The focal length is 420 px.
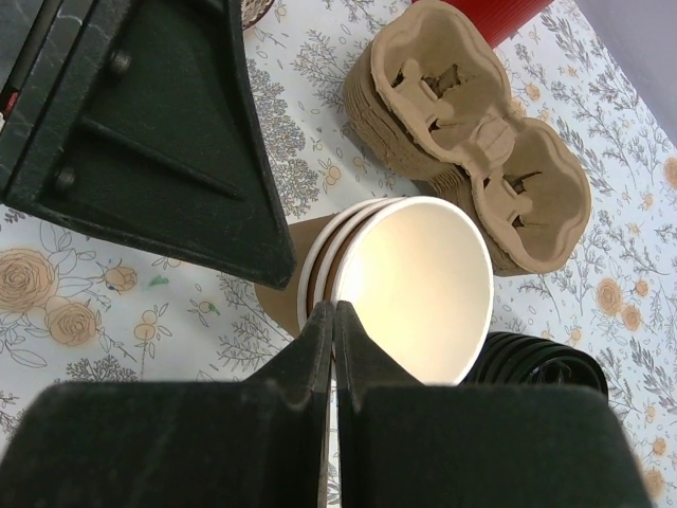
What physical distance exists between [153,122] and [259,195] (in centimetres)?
3.6

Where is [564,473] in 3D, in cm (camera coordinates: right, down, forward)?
(1.6, 1.5, 2.9)

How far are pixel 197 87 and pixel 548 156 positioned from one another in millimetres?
293

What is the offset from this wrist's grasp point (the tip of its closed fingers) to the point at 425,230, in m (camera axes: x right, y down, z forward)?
(0.040, -0.032, 0.037)

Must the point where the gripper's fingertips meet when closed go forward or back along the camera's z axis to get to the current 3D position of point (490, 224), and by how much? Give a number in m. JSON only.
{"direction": "forward", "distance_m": 0.138}

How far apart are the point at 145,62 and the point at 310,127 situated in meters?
0.243

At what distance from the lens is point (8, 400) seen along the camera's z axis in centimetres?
24.7

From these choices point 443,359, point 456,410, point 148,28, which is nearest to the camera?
point 456,410

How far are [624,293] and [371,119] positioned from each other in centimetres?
36.4

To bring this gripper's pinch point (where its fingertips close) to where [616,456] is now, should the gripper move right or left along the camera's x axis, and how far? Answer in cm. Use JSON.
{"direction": "right", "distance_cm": 2.2}

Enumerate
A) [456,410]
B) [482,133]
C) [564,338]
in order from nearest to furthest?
[456,410]
[482,133]
[564,338]

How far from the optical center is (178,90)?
0.107 metres

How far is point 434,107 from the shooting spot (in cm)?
32.8

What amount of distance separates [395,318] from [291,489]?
0.156 metres

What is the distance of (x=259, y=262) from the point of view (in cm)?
13.7

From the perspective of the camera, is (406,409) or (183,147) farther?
(183,147)

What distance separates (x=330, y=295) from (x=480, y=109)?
0.772 ft

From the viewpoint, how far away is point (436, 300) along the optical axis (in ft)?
0.654

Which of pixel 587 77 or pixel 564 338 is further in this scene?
pixel 587 77

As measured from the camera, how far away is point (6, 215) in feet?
0.838

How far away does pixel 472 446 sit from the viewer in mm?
31

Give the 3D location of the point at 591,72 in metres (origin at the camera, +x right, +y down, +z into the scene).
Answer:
(0.290, -0.213, 0.471)

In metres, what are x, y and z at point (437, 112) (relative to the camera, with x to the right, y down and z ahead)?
(0.078, -0.116, 0.329)

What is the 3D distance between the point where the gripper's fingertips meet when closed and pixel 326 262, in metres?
0.018

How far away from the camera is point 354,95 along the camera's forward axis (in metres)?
0.286

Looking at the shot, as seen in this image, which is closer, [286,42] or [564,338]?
[286,42]

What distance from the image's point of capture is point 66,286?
26.3 centimetres
